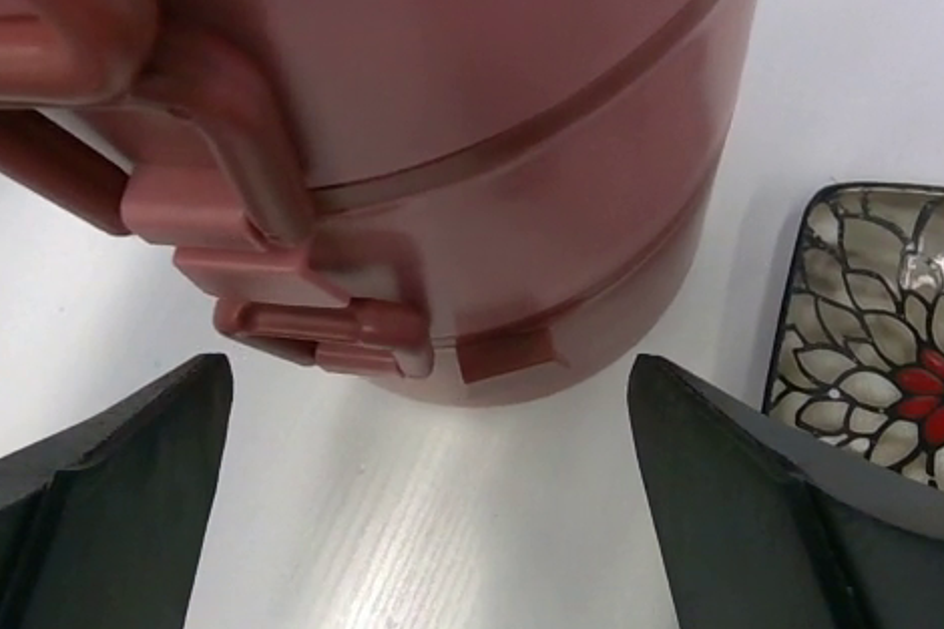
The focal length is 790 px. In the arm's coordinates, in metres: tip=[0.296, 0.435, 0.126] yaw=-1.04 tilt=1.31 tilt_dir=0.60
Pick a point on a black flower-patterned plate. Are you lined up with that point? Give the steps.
Black flower-patterned plate: at (924, 316)
Spot straight below the gripper: (426, 376)
Offset right in the picture ≈ 0.120 m
Offset up in the picture ≈ 0.037 m
Picture right, in the arm's axes = (cos(yaw), sin(yaw)) = (cos(-1.04), sin(-1.04)) = (0.506, -0.862)
Picture up, in the arm's axes = (-sin(yaw), cos(yaw)) = (0.862, 0.506)
Move = offset right × picture right + offset up × picture up = 0.120 × (0.506, -0.862) + 0.037 × (0.862, 0.506) = (0.093, -0.085) m
Target = tip + move = (0.296, 0.435) + (0.093, -0.085) = (0.389, 0.350) m
Length of the move = √(0.093² + (-0.085)²) = 0.126 m
Lined up (within 0.02 m)? 0.126 ≥ 0.02, so no
